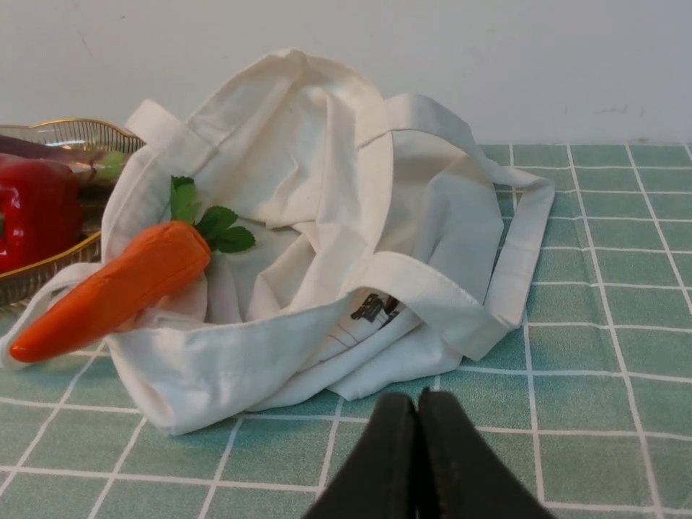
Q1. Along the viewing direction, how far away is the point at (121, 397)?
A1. 13 in

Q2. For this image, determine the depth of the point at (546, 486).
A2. 11 in

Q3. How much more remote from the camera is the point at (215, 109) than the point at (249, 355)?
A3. 5 in

